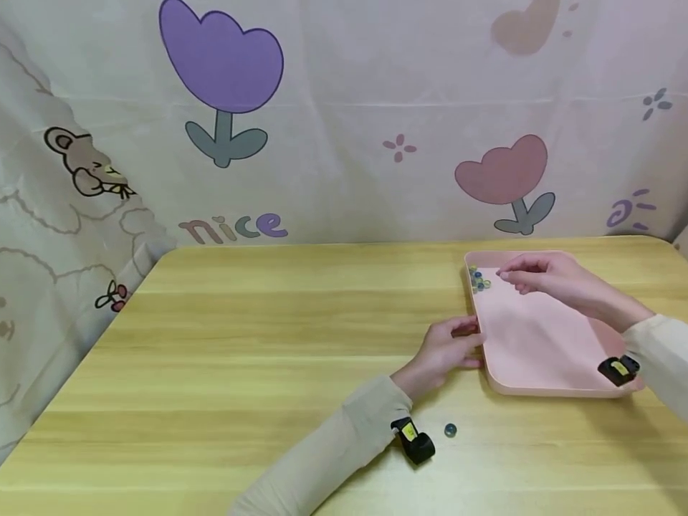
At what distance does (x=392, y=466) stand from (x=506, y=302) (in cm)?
31.2

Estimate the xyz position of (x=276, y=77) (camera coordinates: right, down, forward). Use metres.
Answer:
(-0.087, -0.260, 0.439)

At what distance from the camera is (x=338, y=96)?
1.466ft

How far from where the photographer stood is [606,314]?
319 millimetres

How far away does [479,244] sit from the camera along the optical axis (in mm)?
641

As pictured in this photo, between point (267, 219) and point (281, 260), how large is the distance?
0.295ft

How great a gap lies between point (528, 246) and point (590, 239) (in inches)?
5.10

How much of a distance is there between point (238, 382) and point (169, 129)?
0.411 metres

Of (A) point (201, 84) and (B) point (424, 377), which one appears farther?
(A) point (201, 84)

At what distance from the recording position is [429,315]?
519mm

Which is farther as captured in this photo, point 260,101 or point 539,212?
point 539,212

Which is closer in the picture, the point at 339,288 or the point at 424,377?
the point at 424,377

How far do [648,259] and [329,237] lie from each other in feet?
1.889

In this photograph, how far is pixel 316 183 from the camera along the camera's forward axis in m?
0.563

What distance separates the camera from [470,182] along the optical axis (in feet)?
1.785

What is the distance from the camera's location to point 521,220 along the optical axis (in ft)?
1.983

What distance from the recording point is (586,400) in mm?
390

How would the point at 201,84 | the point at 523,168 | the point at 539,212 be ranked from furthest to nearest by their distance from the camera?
the point at 539,212 → the point at 523,168 → the point at 201,84

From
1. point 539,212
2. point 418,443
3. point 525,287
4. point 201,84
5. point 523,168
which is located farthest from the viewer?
point 539,212

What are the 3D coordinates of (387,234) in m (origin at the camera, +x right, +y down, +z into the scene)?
(0.088, -0.052, 0.656)

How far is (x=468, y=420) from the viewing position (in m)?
0.392

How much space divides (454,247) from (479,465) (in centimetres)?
40.7

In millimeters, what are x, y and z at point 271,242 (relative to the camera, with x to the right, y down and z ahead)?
(-146, -34, 693)
